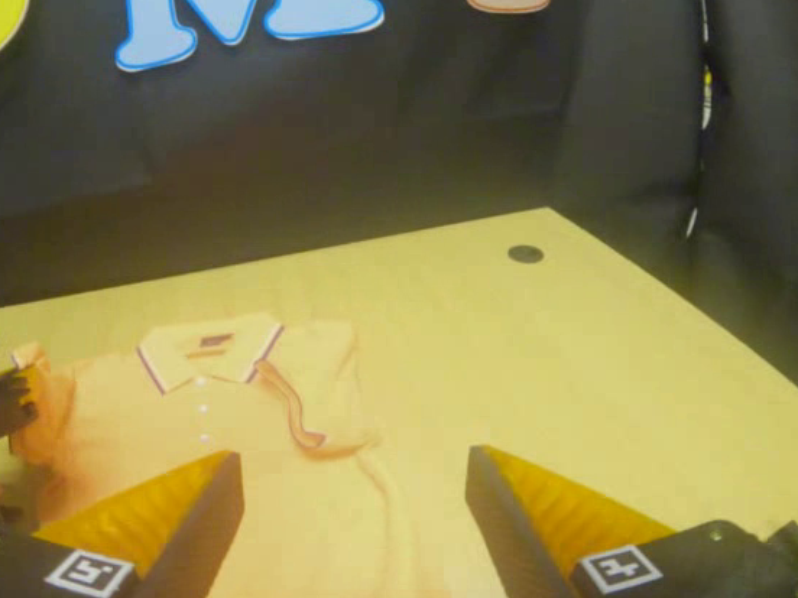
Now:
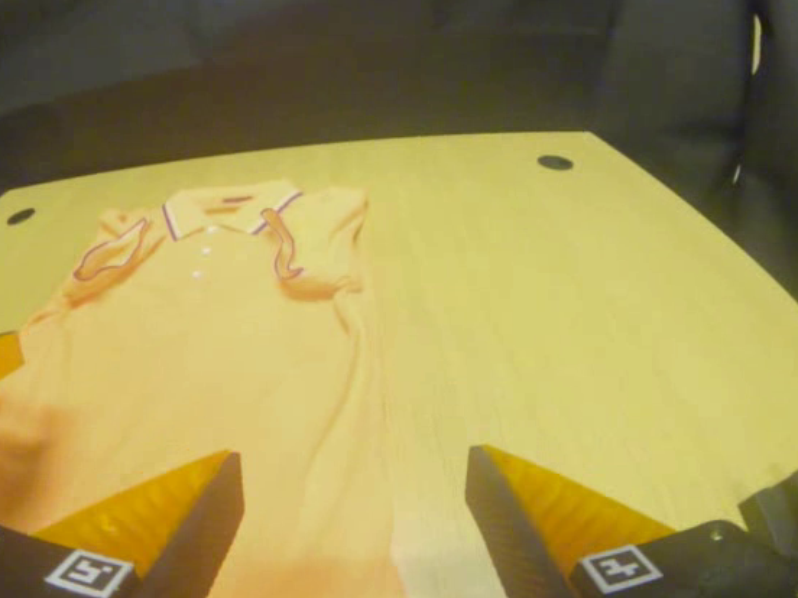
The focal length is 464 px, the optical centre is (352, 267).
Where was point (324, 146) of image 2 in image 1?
[288, 255]
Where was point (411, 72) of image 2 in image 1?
[372, 171]
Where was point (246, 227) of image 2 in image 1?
[237, 375]
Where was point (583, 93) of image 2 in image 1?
[540, 169]
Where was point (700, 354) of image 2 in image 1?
[702, 447]
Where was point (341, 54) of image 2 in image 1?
[300, 158]
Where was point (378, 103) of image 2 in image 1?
[339, 206]
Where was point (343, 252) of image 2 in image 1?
[351, 400]
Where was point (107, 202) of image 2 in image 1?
[72, 340]
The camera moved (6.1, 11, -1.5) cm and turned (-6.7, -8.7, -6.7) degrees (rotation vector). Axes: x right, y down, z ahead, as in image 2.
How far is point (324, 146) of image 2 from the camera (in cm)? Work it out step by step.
In image 1: (288, 255)
Lens distortion: too large to triangulate
Depth ≈ 70.9 cm
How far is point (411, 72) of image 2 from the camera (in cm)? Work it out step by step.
In image 1: (372, 171)
Lens distortion: too large to triangulate
Depth ≈ 64.0 cm
